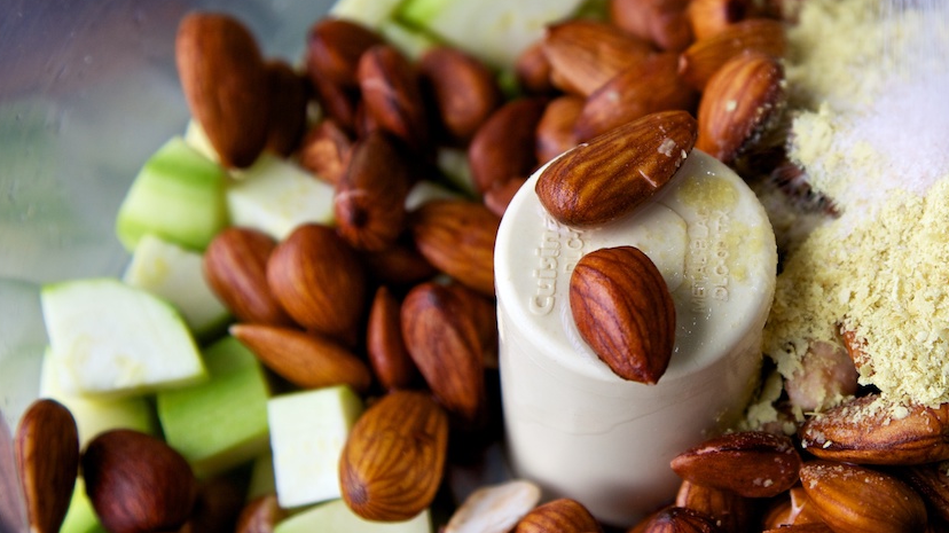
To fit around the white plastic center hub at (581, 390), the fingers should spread four centimetres.
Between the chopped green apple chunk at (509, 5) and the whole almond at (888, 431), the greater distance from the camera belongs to the chopped green apple chunk.
